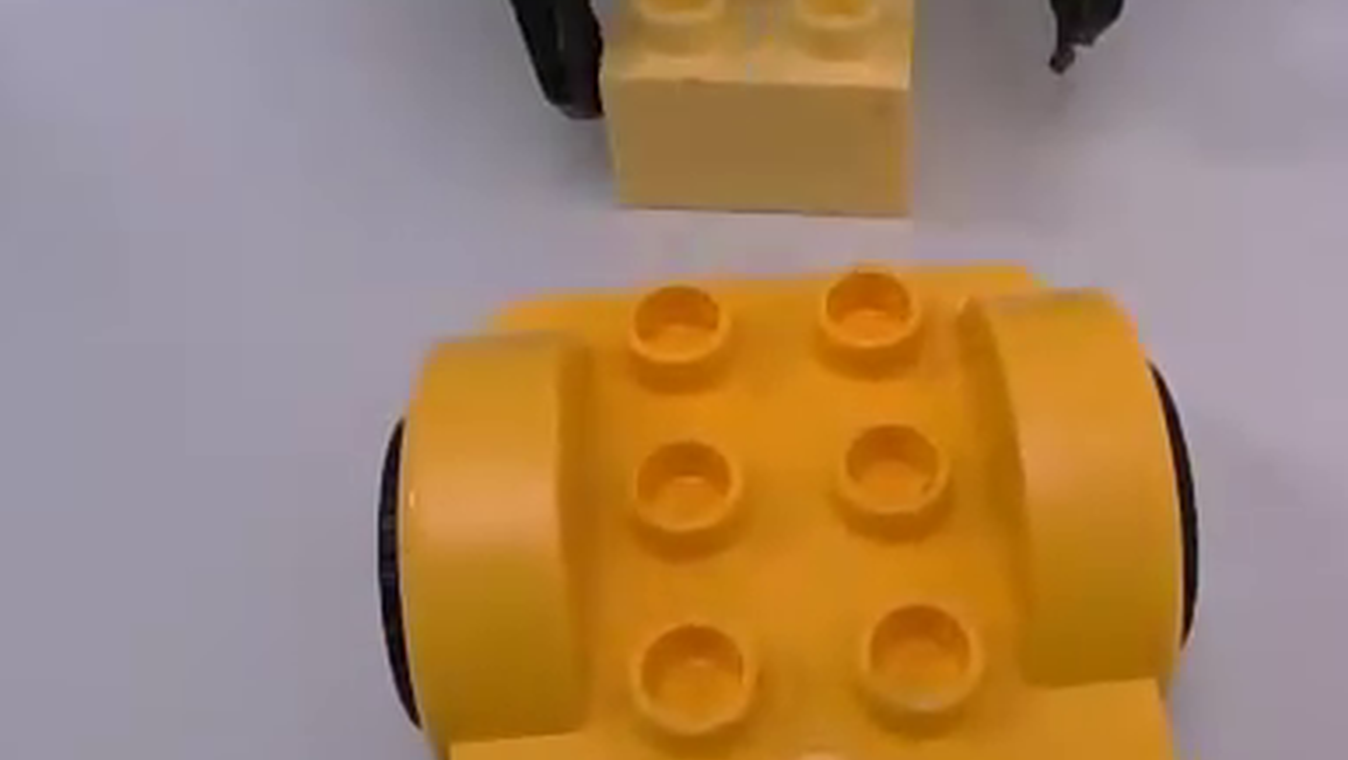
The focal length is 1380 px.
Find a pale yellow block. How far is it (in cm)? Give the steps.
Location: (758, 131)
Edges: (607, 43), (912, 50)
Span in pixels = sqrt((912 - 607)^2 + (50 - 43)^2) = 305 px
Real span: about 3.2 cm
Distance from the camera = focal length * real span / span in pixels = 1380 * 3.2 / 305 = 14.5 cm
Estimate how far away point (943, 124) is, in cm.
16.4
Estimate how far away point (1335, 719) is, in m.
0.12
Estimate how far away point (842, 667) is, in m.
0.10
